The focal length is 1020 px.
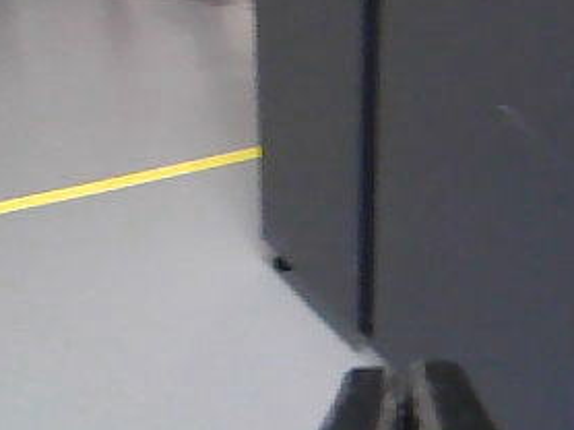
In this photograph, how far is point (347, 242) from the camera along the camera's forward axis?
1.554 m

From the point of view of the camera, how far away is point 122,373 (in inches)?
62.98

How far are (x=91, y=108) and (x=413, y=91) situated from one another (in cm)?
142.8

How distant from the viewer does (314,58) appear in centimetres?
150.8

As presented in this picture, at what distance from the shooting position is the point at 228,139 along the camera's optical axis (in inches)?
93.78

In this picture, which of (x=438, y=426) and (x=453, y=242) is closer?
(x=438, y=426)

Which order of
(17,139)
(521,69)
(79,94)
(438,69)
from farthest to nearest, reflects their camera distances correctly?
(79,94) > (17,139) > (438,69) > (521,69)

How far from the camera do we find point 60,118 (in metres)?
2.503

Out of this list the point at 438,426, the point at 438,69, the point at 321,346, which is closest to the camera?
the point at 438,426

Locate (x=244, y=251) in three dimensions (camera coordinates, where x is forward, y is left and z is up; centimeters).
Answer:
(191.1, 7.9, -6.7)

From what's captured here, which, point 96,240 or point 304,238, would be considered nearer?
point 304,238

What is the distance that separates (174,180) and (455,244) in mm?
1012

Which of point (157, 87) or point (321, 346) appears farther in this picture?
point (157, 87)

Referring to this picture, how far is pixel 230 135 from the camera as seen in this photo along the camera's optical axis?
239.4cm

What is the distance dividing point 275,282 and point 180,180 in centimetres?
45.2

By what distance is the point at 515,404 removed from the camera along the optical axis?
1.232 meters

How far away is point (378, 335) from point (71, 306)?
0.552m

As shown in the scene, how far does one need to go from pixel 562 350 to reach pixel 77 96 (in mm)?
1780

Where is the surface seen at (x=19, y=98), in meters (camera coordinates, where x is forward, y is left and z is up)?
(2.632, 0.665, 0.294)

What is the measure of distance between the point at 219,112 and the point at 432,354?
50.07 inches

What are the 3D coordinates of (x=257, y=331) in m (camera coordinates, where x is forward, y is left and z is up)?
(1.683, 0.049, -0.190)

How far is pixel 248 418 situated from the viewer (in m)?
1.491

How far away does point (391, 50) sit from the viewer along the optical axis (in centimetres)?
130.4
